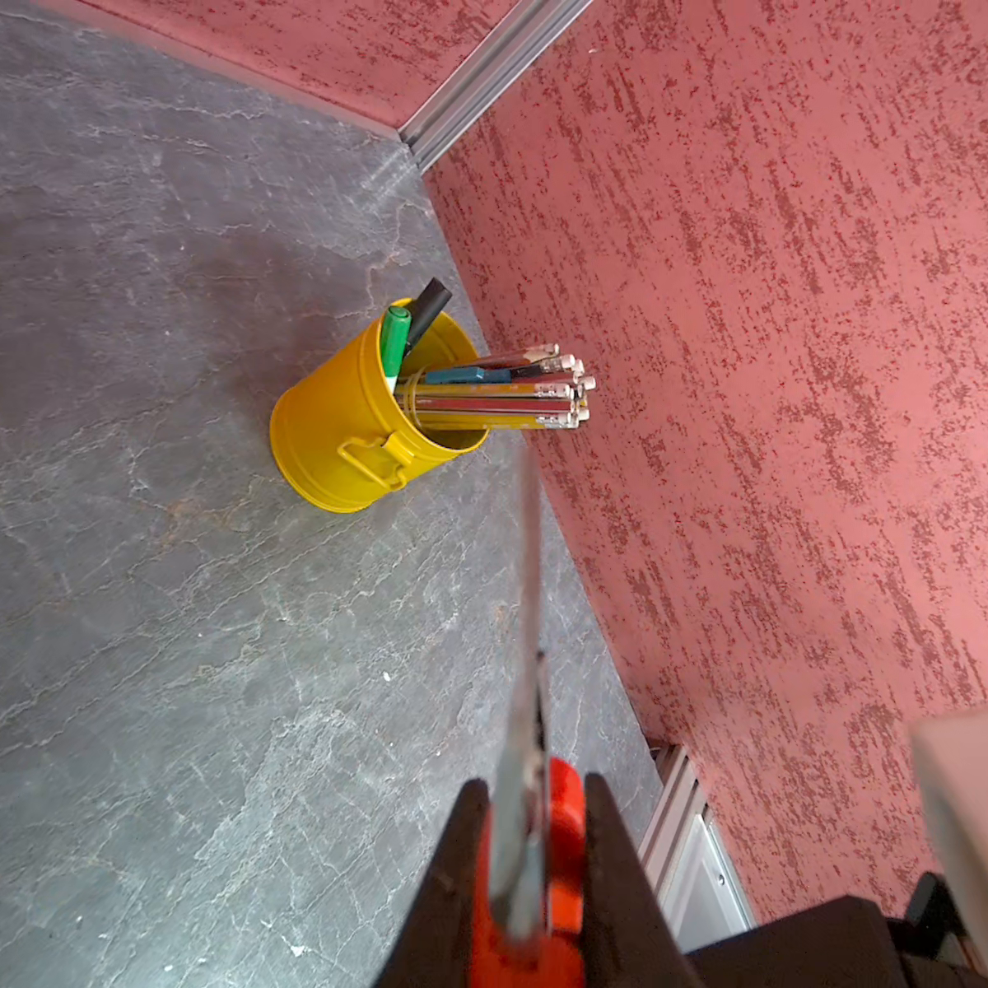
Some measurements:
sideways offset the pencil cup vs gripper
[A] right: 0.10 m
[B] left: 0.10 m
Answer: B
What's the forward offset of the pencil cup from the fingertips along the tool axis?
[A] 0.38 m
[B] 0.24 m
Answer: B
